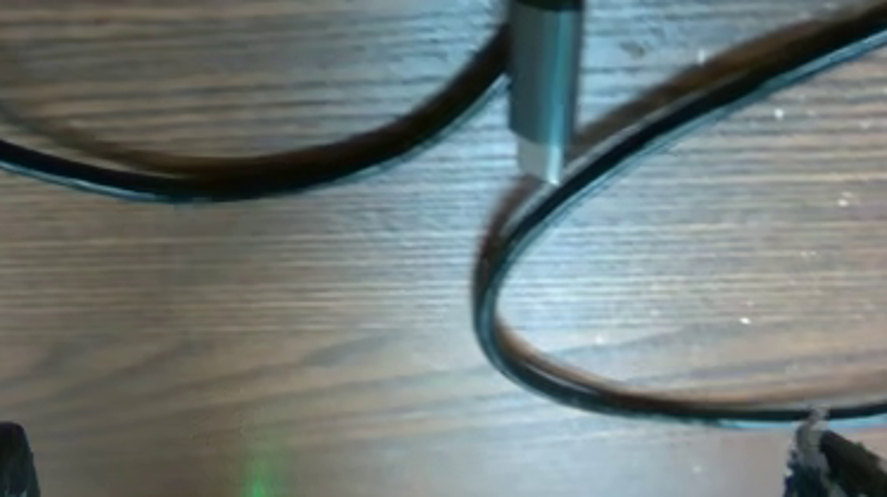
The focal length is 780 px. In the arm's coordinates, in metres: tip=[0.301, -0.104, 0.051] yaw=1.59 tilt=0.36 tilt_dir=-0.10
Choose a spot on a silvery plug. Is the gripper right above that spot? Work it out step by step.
Silvery plug: at (540, 84)
Where the gripper would land: (425, 148)
Offset right in the image ≈ 0.016 m
Offset up in the image ≈ 0.024 m
Image right, in the arm's axes = (cos(yaw), sin(yaw)) = (cos(1.59), sin(1.59)) = (-0.019, 1.000)
Image up, in the arm's axes = (-sin(yaw), cos(yaw)) = (-1.000, -0.019)
Move = offset right × image right + offset up × image up = 0.016 × (-0.019, 1.000) + 0.024 × (-1.000, -0.019) = (-0.024, 0.016) m
Goal = tip + move = (0.301, -0.104) + (-0.024, 0.016) = (0.277, -0.088) m
Length of the move = √((-0.024)² + 0.016²) = 0.029 m
Lined up (within 0.02 m)? 0.029 ≥ 0.02, so no
